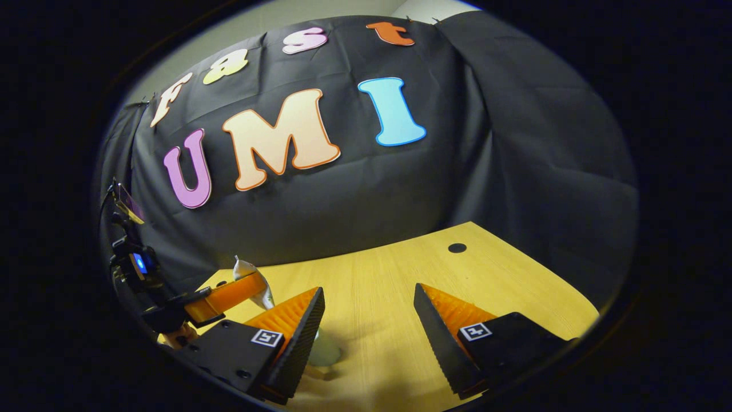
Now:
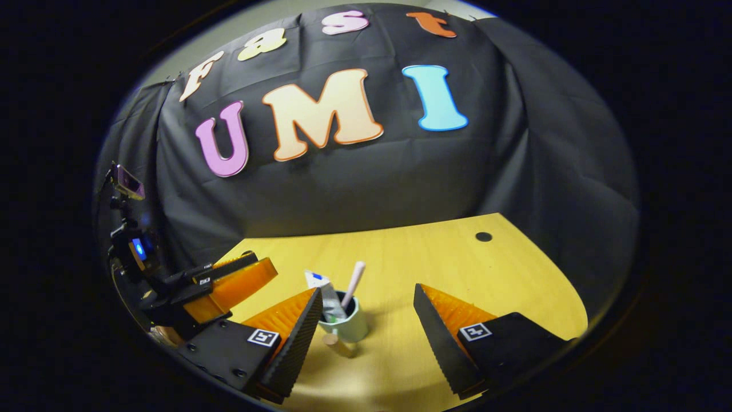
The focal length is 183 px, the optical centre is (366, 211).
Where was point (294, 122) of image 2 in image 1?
[252, 150]
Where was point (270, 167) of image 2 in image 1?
[233, 197]
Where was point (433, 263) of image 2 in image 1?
[405, 282]
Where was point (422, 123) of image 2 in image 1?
[380, 140]
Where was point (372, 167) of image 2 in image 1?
[332, 190]
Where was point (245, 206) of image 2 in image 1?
[214, 237]
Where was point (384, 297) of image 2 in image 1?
[356, 323]
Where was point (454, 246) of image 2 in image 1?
[427, 261]
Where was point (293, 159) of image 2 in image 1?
[253, 188]
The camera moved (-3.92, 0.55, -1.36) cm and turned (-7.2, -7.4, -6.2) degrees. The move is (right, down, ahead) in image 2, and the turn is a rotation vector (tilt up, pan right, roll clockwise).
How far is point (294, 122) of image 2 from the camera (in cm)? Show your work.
In image 1: (252, 150)
Lens distortion: too large to triangulate
Depth ≈ 50.3 cm
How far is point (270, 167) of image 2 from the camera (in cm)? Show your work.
In image 1: (233, 197)
Lens distortion: too large to triangulate
Depth ≈ 56.1 cm
